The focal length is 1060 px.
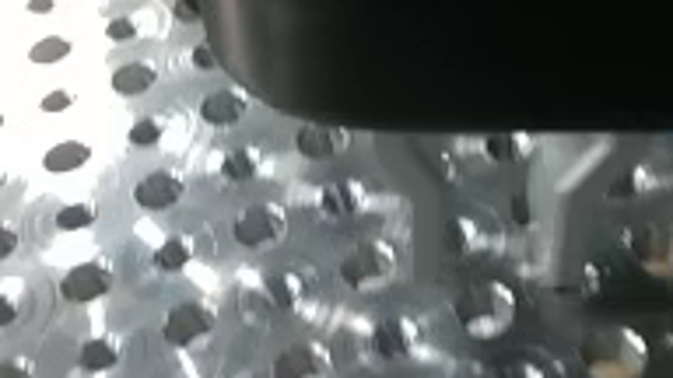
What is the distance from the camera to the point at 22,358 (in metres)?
0.167

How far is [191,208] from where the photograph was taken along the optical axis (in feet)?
0.586

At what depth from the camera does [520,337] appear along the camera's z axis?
0.501 feet

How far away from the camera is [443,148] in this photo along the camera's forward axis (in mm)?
175

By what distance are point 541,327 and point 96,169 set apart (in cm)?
8.2

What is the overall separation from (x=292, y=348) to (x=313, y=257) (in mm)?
16

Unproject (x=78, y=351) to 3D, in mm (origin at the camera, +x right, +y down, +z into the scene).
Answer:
(-39, 25, 166)

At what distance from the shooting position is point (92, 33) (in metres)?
0.209

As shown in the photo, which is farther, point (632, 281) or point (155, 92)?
point (155, 92)

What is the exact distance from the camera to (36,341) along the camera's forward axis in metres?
0.168

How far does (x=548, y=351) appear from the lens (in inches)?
5.92

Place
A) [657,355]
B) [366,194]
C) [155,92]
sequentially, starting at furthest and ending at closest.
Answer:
[155,92] → [366,194] → [657,355]

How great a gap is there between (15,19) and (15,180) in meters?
0.042

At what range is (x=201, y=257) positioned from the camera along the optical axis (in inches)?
6.78

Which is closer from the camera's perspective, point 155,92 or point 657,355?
point 657,355

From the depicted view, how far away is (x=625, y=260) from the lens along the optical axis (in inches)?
6.17

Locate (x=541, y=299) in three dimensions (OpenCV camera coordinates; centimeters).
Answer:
(3.0, 1.6, 15.6)

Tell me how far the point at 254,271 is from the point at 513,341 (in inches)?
1.68

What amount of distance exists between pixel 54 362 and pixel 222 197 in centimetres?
3.7

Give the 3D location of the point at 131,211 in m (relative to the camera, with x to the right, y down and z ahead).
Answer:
(-0.034, 0.004, 0.181)

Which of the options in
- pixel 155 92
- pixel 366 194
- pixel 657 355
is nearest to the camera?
pixel 657 355

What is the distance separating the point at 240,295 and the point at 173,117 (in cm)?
4.1

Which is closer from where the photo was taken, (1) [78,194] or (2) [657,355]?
(2) [657,355]
